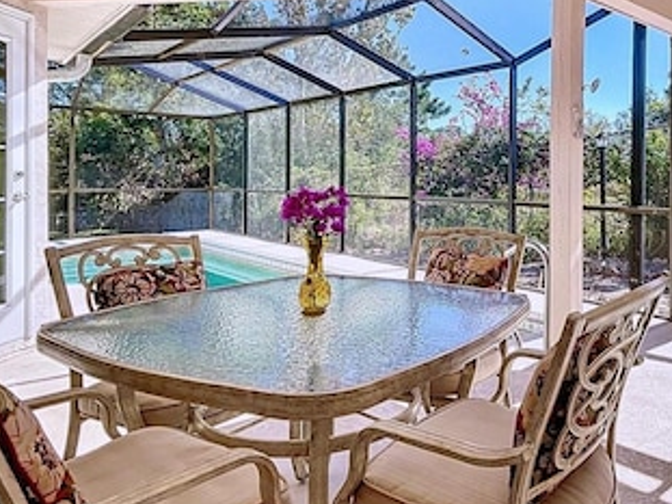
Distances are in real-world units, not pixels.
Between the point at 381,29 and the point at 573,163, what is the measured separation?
2931 mm

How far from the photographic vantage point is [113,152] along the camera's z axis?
9663 millimetres

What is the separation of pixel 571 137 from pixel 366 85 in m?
3.69

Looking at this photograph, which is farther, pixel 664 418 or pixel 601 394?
pixel 664 418

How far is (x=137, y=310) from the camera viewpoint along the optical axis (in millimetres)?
2176

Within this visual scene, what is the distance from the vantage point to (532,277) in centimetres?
536

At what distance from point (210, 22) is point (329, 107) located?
156 cm

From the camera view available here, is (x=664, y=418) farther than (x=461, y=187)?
No

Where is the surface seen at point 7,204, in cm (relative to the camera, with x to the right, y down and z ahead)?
(-188, -33, 426)

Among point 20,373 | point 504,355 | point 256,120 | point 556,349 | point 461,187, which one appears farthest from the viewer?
point 256,120

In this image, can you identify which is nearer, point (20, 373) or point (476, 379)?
point (476, 379)

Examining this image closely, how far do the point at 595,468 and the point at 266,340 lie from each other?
888 millimetres

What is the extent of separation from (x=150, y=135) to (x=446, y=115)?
5575 millimetres

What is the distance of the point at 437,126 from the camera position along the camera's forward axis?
5790 millimetres

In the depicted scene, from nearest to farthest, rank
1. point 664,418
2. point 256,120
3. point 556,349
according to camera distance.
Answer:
point 556,349 < point 664,418 < point 256,120

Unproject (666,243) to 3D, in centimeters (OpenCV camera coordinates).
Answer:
(241, -5, 423)

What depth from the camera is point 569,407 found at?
1.25 metres

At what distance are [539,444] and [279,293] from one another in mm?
1338

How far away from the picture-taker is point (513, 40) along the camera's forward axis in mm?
4739

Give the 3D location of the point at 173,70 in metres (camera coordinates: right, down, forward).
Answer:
(-1.89, -2.24, 8.00)

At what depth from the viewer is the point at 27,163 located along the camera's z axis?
4.34 metres

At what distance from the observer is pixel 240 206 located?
9491mm

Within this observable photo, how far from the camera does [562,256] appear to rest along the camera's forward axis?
3.21 m
